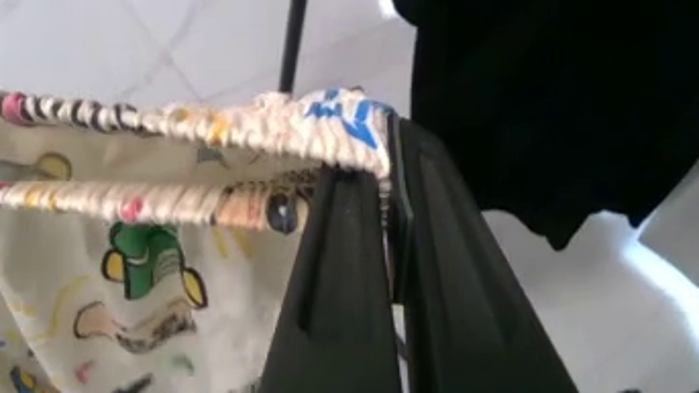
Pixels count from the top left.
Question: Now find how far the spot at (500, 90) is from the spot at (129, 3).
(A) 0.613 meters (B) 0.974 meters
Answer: B

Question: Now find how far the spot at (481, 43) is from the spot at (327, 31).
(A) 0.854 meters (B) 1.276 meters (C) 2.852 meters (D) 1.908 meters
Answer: A

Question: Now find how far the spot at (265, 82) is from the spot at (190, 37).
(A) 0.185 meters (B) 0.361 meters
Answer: A

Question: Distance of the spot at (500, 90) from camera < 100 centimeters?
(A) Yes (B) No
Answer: A

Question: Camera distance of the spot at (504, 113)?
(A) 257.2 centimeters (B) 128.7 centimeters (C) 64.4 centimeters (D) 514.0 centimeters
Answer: C

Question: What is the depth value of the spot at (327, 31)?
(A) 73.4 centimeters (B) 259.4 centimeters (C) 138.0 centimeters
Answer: C

